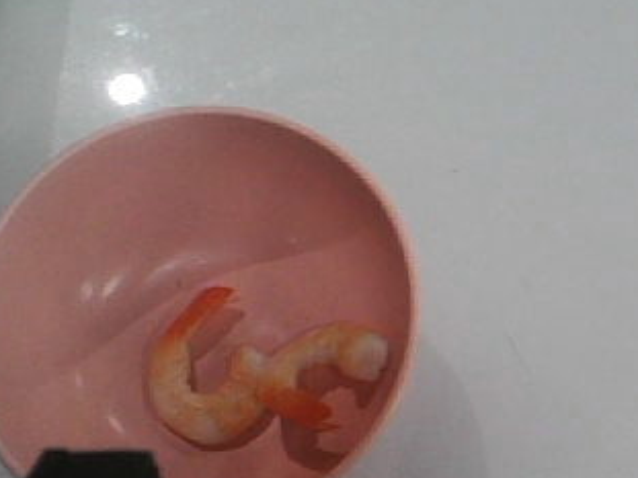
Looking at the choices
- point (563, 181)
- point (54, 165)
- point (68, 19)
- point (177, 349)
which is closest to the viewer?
point (54, 165)

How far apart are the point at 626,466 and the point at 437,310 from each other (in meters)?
0.084

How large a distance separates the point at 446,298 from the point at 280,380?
0.234ft

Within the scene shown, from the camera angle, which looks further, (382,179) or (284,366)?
(382,179)

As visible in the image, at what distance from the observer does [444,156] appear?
15.24 inches

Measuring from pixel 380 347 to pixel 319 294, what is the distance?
3.9cm

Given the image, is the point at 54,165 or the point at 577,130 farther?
the point at 577,130

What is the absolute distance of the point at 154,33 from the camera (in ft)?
1.366

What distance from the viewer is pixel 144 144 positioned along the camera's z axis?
339 millimetres

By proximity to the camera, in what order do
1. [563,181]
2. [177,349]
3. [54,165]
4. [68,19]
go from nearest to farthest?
[54,165] → [177,349] → [563,181] → [68,19]

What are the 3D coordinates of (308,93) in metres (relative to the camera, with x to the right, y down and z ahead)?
(-0.004, -0.058, 0.402)

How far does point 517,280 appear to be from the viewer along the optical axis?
365mm

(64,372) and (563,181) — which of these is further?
(563,181)

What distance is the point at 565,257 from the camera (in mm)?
367

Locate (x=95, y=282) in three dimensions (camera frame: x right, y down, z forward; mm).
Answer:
(-76, 15, 353)

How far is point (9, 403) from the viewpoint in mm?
311

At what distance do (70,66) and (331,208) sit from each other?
5.41 inches

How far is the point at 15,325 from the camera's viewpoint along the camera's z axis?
0.326 metres

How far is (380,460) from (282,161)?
0.108m

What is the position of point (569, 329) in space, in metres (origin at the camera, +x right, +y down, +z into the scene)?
(0.090, 0.032, 0.357)

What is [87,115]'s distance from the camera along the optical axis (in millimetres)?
404

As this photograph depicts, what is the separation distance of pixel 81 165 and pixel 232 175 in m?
0.049

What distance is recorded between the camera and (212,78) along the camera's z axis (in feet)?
1.336
